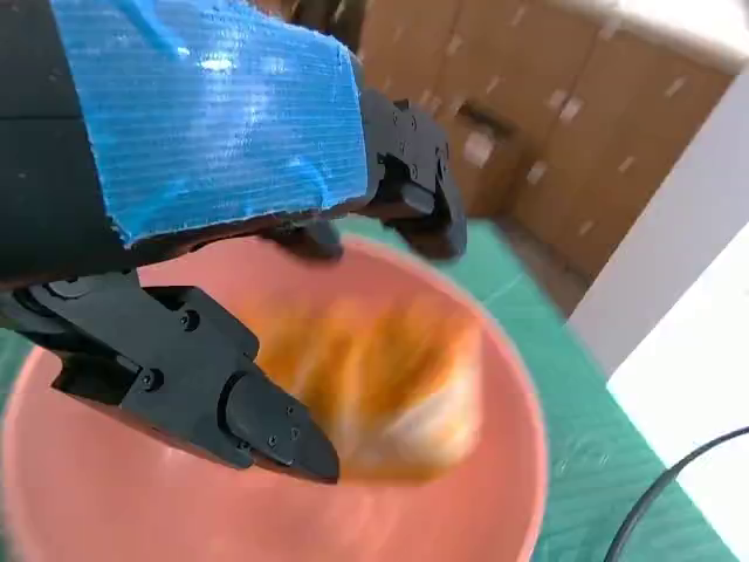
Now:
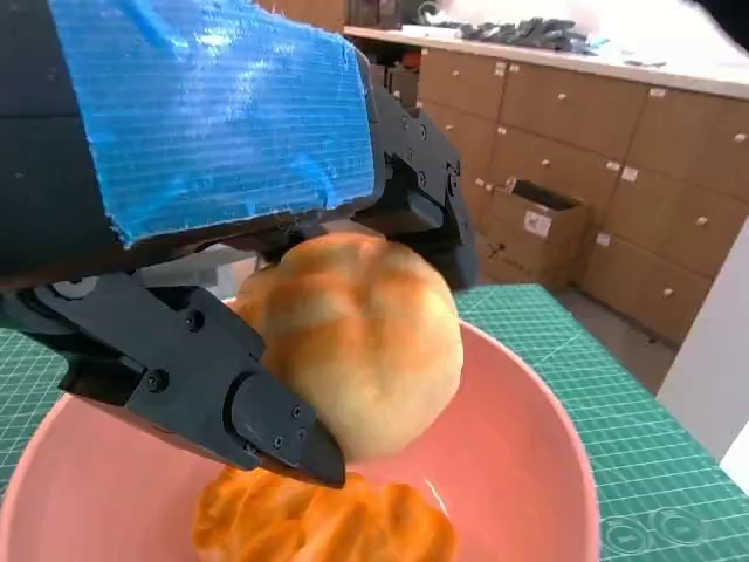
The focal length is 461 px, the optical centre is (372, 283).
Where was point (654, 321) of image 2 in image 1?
[571, 252]
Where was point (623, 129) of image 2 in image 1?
[573, 59]
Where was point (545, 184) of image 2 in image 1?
[491, 105]
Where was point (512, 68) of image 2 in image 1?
out of view
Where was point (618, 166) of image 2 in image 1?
[563, 98]
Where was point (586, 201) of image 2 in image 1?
[528, 130]
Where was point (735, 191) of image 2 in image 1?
[661, 137]
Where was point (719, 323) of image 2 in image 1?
[629, 264]
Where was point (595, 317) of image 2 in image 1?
[519, 245]
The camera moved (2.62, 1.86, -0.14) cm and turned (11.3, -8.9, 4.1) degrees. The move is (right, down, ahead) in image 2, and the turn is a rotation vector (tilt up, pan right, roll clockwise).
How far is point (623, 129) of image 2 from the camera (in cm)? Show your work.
Same point in image 1: (573, 59)
Lens distortion: small
With the camera's turn undone = (573, 59) rotated by (-11.3, 8.9, -4.1) degrees = (631, 134)
Shift in x = 631 - 623 = 8 px, too small to triangulate
Depth by eye: about 159.5 cm
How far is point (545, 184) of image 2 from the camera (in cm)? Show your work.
Same point in image 1: (491, 105)
Lens distortion: small
With the camera's turn undone = (491, 105) rotated by (-11.3, 8.9, -4.1) degrees = (552, 187)
Shift in x = 552 - 545 = 7 px, too small to triangulate
Depth by eye: about 190.1 cm
